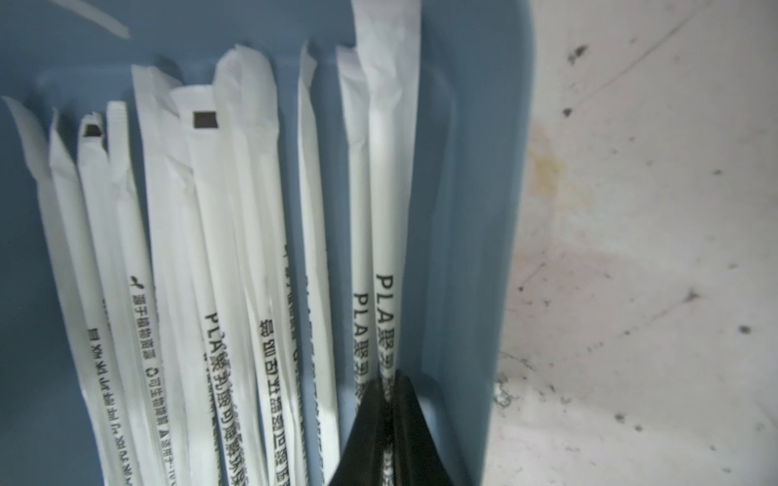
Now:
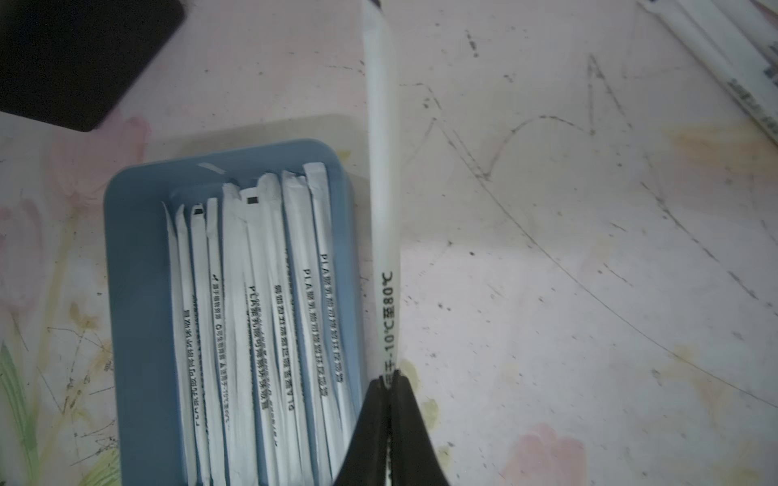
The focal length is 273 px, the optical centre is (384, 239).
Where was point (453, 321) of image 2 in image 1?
[642, 454]
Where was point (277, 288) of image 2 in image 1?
[265, 326]
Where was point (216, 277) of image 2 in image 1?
[140, 282]
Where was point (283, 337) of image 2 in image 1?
[276, 416]
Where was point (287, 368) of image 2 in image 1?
[282, 467]
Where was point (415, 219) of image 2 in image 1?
[613, 222]
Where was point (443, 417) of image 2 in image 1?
out of view
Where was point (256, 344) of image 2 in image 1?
[224, 418]
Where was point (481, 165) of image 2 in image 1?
out of view
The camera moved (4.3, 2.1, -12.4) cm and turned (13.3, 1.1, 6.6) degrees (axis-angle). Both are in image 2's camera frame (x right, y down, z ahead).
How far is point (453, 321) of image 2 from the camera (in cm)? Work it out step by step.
Match in image 1: (642, 454)
Lens distortion: small, but non-square pixels can throw off triangulation
Depth ~ 20.0 cm
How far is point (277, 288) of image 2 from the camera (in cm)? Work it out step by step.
Match in image 1: (265, 326)
Lens distortion: small
Without the rotation = (265, 326) rotated by (-13.3, -1.1, -6.6) degrees = (260, 420)
Disparity in y = 420 - 288 = 132 px
Pixels from centre = 420 - 239 = 181 px
Depth = (focal length * move down - pixels from centre * move ahead) / disparity = (273 * 2.1 - 181 * (-12.4)) / 132 = (573.3 - (-2244.4)) / 132 = 2817.7 / 132 = 21.3 cm
